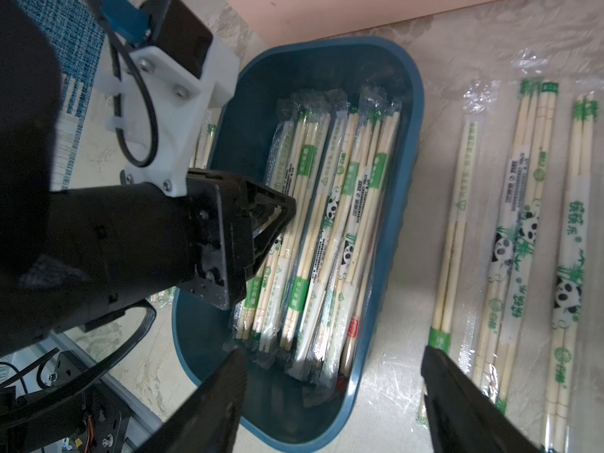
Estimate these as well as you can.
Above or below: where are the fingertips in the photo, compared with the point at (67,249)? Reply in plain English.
The fingertips appear below the point at (67,249) in the photo.
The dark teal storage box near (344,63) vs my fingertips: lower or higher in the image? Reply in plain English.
In the image, the dark teal storage box near (344,63) appears higher than the fingertips.
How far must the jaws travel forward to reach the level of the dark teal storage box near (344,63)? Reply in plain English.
Depth-wise, along the approach, the dark teal storage box near (344,63) lies in front of the fingers by 15 cm.
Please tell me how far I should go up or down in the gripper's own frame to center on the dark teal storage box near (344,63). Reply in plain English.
The up/down move of the end effector in its own frame that lines it up with the dark teal storage box near (344,63) is 10 cm up.
